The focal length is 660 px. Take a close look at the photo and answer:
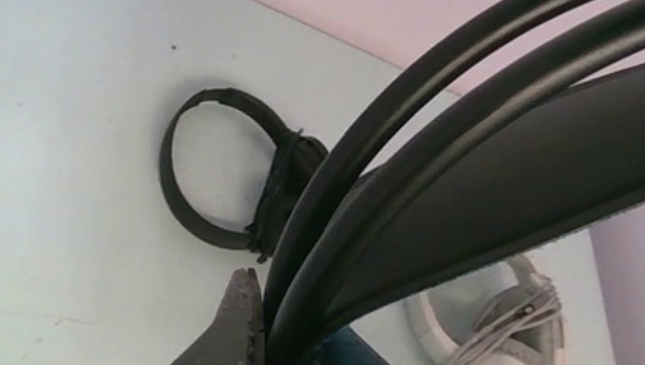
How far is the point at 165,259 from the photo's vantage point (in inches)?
21.64

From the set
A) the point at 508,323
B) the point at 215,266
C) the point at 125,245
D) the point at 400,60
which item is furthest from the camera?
the point at 400,60

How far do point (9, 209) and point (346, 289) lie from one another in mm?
464

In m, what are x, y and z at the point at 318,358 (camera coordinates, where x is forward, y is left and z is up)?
(0.093, 0.001, -0.025)

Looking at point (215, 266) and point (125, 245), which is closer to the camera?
point (125, 245)

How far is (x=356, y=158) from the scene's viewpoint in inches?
3.80

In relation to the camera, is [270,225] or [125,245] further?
[270,225]

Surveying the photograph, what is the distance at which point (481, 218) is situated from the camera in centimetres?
8.6

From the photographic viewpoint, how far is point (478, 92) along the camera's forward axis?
0.287 ft

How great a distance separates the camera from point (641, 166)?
80 millimetres

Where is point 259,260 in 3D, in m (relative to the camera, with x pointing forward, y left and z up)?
(0.601, 0.059, -0.073)

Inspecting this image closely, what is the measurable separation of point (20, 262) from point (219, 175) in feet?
0.66

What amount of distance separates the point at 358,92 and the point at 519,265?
27.3 centimetres

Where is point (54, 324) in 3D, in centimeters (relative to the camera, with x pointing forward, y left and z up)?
(47.4, 20.0, -10.6)

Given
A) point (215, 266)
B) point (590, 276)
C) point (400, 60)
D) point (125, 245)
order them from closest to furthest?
point (125, 245)
point (215, 266)
point (400, 60)
point (590, 276)

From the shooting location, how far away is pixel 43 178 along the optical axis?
51.4cm

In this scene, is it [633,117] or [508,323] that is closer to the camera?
[633,117]

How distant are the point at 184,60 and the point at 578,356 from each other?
61.4 cm

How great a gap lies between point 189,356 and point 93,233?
0.46 meters

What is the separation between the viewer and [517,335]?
67.5 cm

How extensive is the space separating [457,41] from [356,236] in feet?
0.10

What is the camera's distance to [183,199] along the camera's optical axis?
567mm

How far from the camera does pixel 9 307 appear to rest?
460 mm
